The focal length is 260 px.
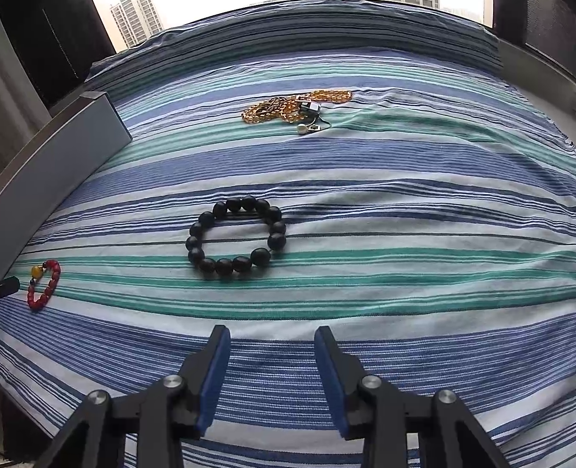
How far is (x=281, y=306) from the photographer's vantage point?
15.2cm

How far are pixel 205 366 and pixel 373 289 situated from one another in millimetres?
108

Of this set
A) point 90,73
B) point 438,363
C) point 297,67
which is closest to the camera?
point 438,363

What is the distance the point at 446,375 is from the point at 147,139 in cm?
42.9

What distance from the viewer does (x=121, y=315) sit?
0.529 ft

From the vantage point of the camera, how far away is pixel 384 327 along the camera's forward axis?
13.4cm

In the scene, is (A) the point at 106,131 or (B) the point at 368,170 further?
(A) the point at 106,131

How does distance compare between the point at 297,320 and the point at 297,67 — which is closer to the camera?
the point at 297,320

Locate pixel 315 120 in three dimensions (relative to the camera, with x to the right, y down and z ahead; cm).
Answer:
(3.3, -12.8, 27.3)

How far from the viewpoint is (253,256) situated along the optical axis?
0.169 meters

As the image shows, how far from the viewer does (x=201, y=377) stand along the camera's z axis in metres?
0.074

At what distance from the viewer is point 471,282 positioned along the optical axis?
5.49 inches

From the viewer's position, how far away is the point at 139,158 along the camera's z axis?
29.6 centimetres

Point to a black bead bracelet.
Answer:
(236, 236)

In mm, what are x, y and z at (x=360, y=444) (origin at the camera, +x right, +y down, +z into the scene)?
(40, 106, 97)

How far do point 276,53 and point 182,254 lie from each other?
21.15 inches

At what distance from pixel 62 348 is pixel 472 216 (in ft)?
1.197

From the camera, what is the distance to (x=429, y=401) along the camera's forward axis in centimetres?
6.4
